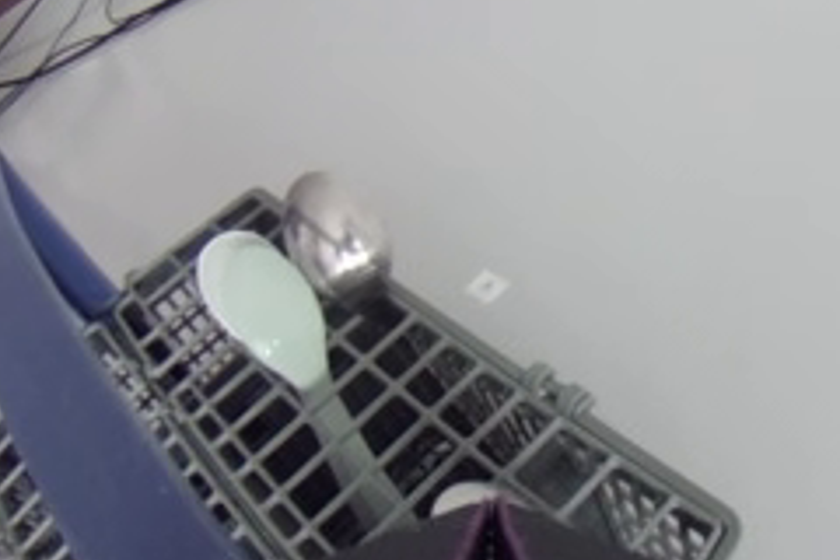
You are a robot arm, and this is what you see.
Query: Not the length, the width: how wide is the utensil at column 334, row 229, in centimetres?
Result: 2.4 cm
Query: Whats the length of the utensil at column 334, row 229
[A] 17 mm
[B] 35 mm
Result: [B]
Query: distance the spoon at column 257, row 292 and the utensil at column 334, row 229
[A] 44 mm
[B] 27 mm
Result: [B]
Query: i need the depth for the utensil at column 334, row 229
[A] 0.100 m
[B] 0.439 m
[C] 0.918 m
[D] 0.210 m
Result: [D]
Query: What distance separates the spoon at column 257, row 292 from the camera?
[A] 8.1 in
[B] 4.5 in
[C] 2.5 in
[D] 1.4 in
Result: [A]
